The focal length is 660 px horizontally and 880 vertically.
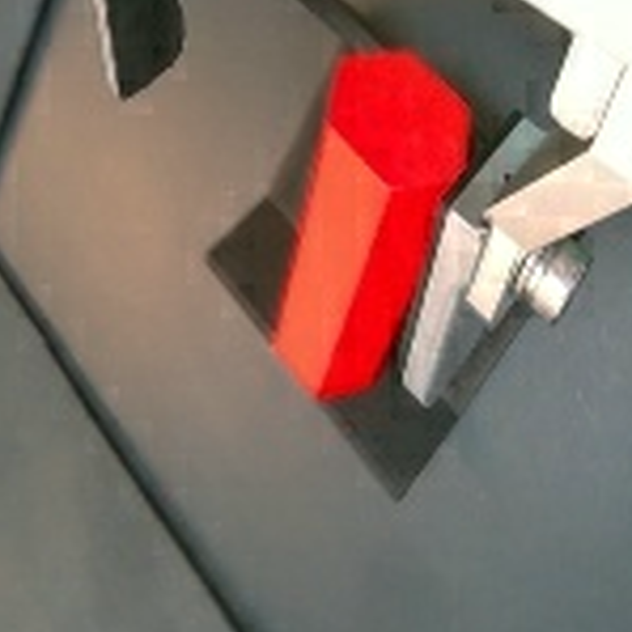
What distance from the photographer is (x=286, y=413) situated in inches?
13.29

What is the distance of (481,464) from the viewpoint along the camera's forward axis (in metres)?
0.30

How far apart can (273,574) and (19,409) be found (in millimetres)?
168

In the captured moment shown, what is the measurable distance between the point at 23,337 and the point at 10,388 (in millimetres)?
26

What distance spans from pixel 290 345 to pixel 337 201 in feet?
0.23

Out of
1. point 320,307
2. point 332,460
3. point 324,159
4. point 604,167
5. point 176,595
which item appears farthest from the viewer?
point 176,595

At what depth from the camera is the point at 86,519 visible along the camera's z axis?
1.179 ft

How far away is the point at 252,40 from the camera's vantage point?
327 mm

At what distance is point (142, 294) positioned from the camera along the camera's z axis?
369mm

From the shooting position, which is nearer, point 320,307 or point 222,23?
point 320,307

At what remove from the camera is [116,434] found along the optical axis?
0.39m

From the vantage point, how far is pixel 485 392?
0.30m

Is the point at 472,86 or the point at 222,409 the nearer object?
the point at 472,86

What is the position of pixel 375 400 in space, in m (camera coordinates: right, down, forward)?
(0.025, 0.028, 0.291)

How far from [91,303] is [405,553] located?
0.684 feet

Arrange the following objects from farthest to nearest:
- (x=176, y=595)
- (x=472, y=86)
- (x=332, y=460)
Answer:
(x=176, y=595) → (x=332, y=460) → (x=472, y=86)

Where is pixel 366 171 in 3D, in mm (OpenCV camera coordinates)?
(15, -33, 206)

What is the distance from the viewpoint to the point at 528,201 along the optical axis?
3.77 inches

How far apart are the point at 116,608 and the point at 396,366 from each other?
181mm

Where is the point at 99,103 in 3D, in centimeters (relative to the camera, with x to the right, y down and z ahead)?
(-12.4, -9.2, 36.9)

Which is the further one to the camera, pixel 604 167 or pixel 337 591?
pixel 337 591

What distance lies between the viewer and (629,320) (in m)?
0.27

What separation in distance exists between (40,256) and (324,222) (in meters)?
0.24
